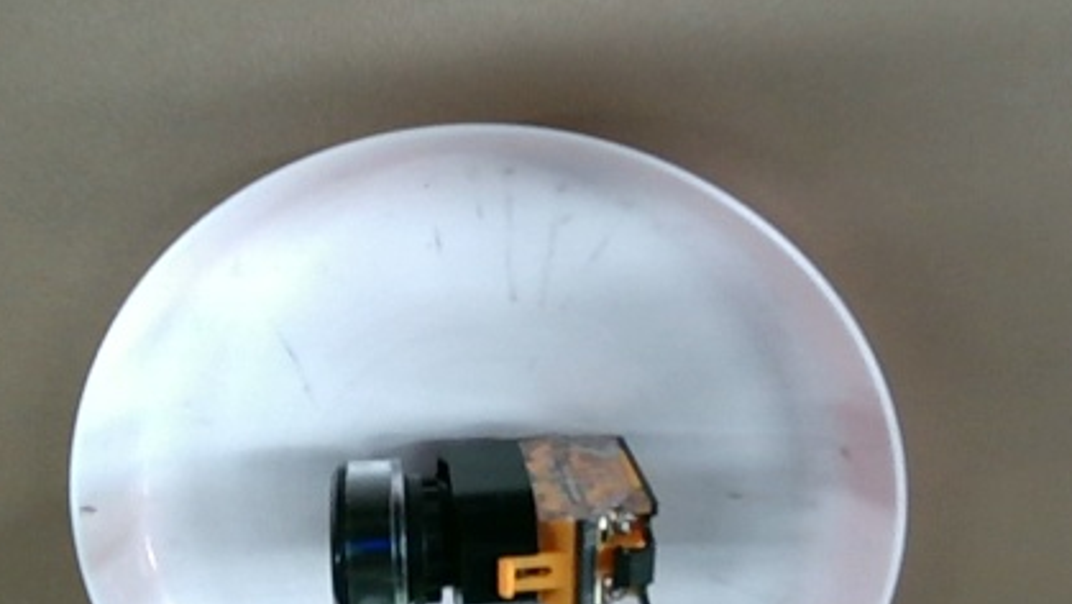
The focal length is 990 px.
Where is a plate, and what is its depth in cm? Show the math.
Position in the image: (466, 280)
Edges: (72, 492), (901, 492)
Span in the image = 901 - 72 = 829 px
Actual span ~ 18.4 cm
Distance from the camera = focal length * actual span / span in the image = 990 * 18.4 / 829 = 22.0 cm
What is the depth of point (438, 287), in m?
0.220
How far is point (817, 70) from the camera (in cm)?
20.7
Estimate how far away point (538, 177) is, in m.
0.208
